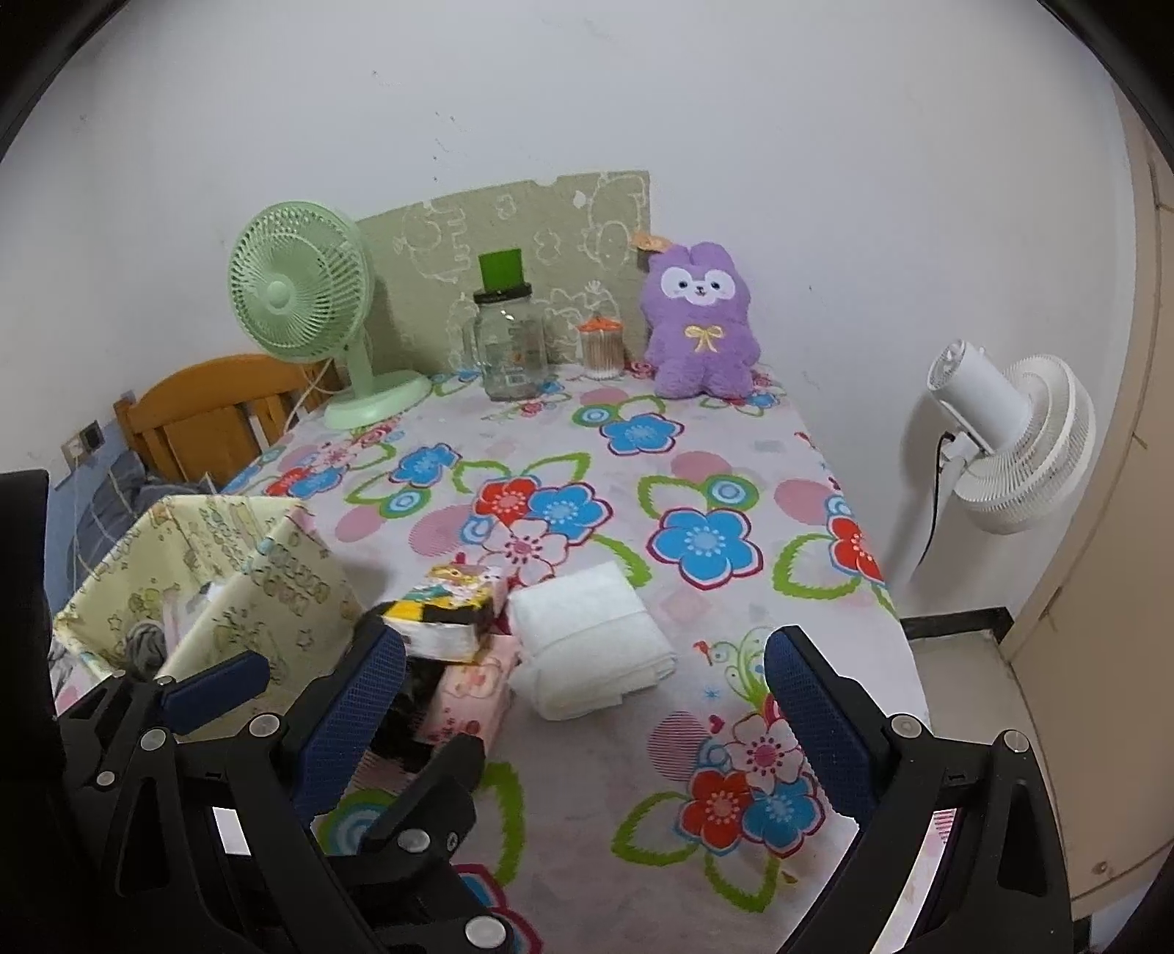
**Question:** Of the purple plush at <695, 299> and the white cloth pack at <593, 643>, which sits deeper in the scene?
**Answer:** the purple plush

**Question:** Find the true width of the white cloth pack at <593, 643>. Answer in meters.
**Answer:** 0.068 meters

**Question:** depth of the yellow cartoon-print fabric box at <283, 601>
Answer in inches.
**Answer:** 7.8 inches

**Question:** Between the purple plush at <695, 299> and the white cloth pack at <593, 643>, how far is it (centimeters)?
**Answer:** 42.5 centimeters

